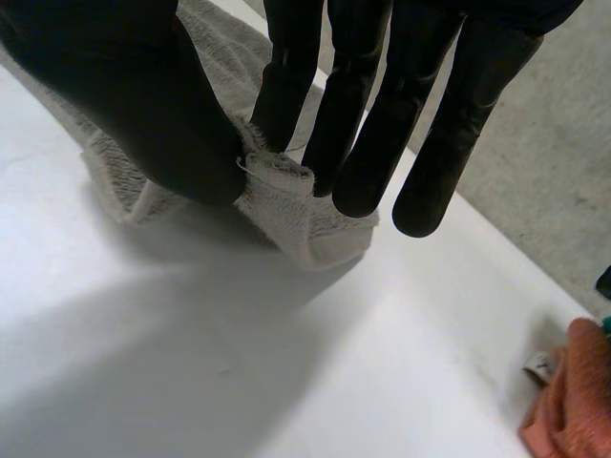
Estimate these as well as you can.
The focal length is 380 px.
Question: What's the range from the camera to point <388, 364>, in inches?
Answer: 8.5

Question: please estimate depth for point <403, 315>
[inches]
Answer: 10.2

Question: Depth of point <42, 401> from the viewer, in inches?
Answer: 4.6

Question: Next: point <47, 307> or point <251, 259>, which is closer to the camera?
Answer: point <47, 307>

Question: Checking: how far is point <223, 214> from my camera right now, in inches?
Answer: 9.0

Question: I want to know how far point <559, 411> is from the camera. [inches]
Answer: 9.4

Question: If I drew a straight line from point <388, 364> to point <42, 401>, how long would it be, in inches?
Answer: 6.5

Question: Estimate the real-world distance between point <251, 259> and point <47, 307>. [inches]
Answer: 4.0

